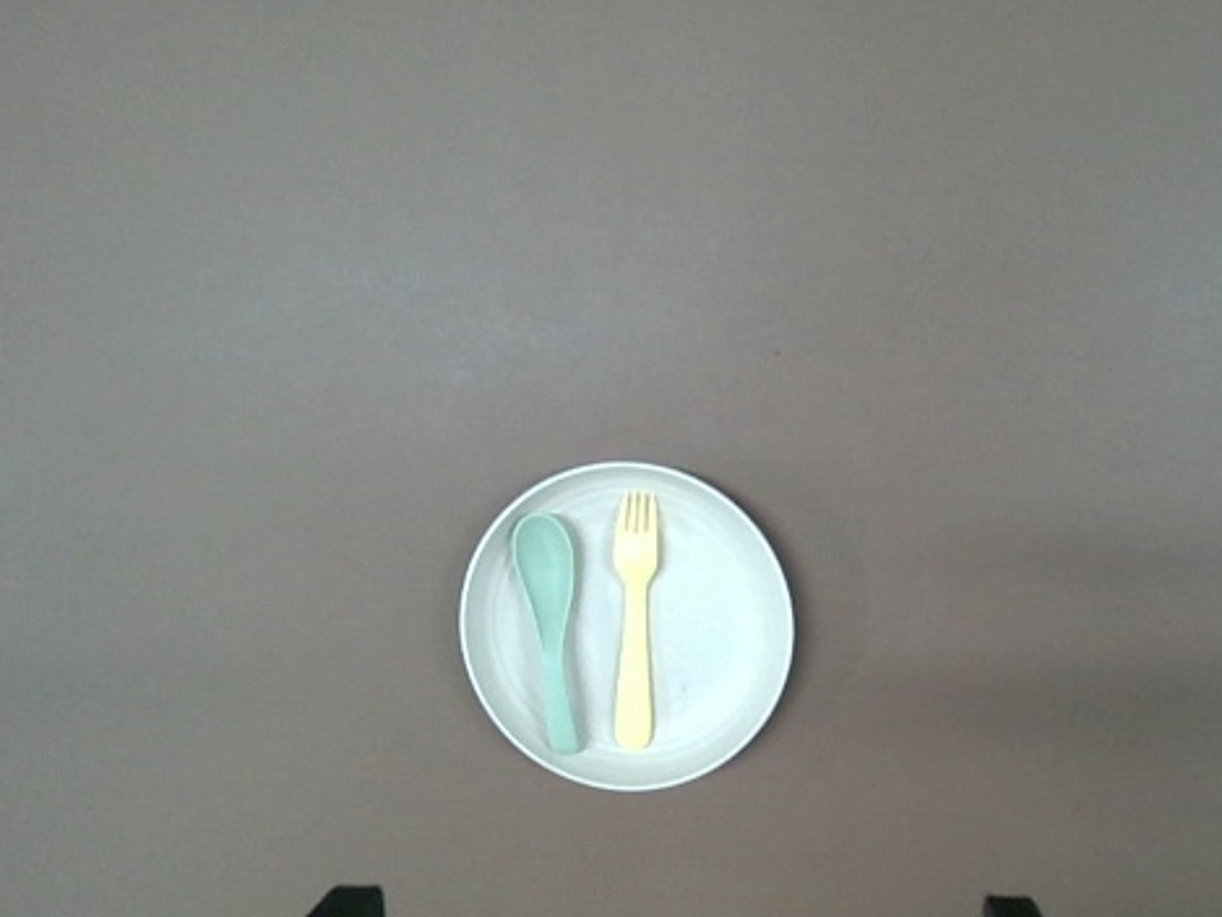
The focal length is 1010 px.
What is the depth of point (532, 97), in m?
0.579
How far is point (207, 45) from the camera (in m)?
0.584
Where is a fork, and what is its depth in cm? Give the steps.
Position in the image: (639, 514)
Edges: (635, 493), (635, 748)
Apparent span = 748 - 493 = 255 px
Actual span ≈ 15.8 cm
Depth = focal length · actual span / apparent span = 1010 · 15.8 / 255 = 62.6 cm
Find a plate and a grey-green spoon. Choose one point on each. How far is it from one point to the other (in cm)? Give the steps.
Plate: at (720, 605), depth ≈ 61.7 cm
Grey-green spoon: at (545, 566), depth ≈ 61.2 cm
Difference across the image ≈ 10.8 cm
Depth difference = 61.7 - 61.2 = 0.5 cm
Total distance = √(difference across the image² + depth difference²) = √(10.8² + 0.5²) = 10.8 cm
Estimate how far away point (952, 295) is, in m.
0.584
